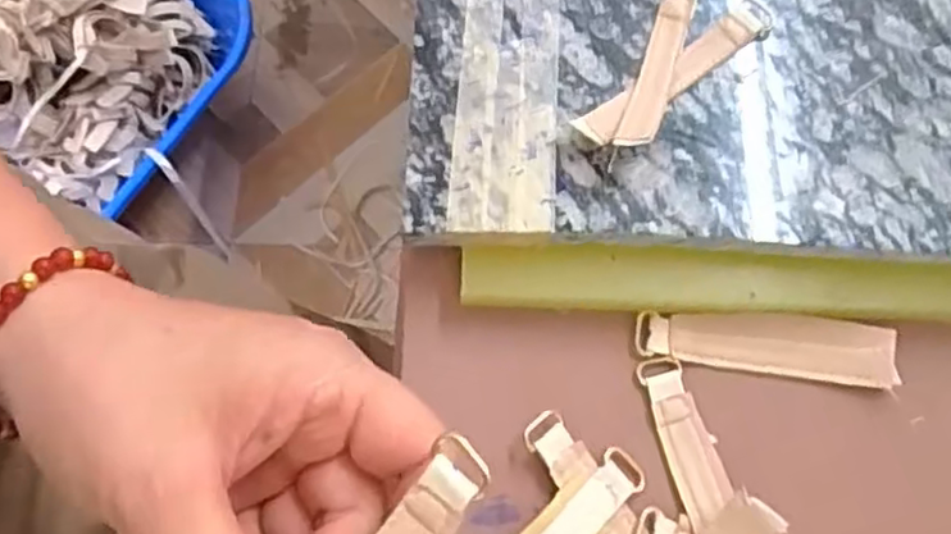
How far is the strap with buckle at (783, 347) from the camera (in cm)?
31.2
